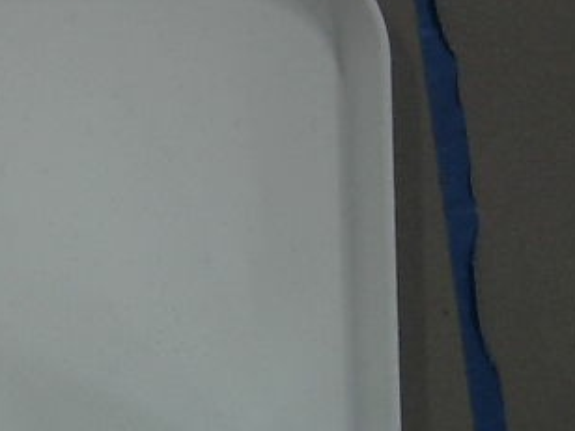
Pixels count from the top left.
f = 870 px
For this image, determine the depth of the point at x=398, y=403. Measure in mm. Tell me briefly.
Around 248 mm.
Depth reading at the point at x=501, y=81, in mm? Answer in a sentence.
Its depth is about 261 mm.
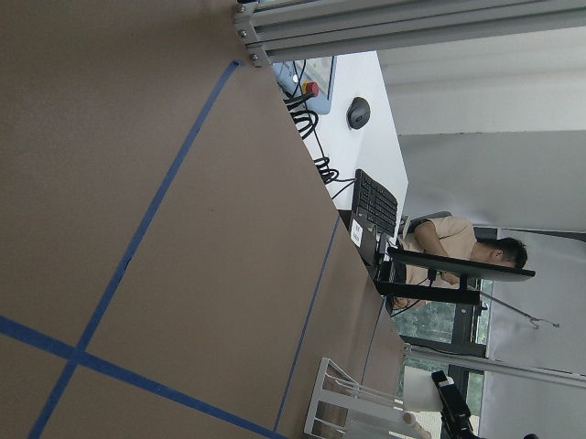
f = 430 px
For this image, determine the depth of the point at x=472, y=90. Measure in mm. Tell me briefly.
Around 2330 mm.
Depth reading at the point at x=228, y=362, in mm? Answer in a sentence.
Its depth is about 517 mm.
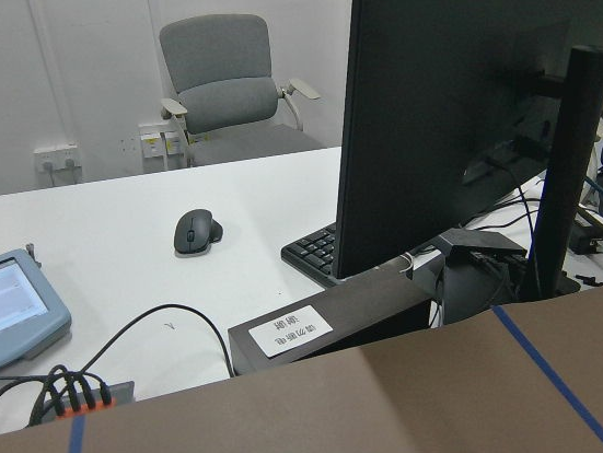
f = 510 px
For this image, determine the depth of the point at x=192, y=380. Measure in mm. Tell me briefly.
Around 588 mm.
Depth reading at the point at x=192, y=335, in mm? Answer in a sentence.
Its depth is about 649 mm.
